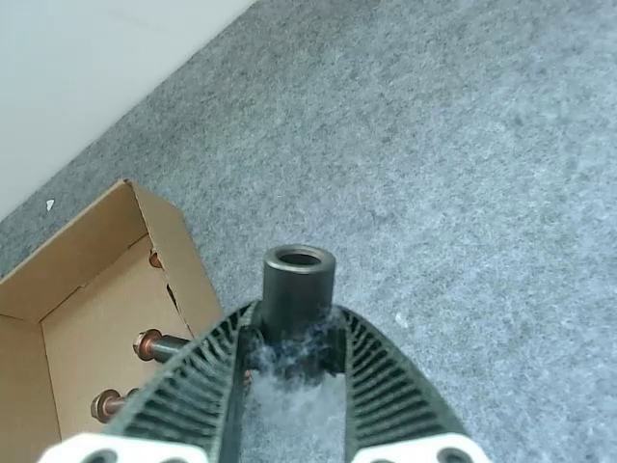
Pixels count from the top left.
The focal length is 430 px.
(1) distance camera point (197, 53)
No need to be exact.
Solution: Estimated at 40 cm.
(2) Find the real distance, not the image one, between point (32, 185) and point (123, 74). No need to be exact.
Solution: About 15 cm apart.
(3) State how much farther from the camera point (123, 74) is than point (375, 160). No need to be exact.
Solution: 11 cm, approximately.
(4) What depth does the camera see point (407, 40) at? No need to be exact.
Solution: Somewhere near 30 cm.
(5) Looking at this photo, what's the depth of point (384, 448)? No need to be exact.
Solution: 8 cm or so.
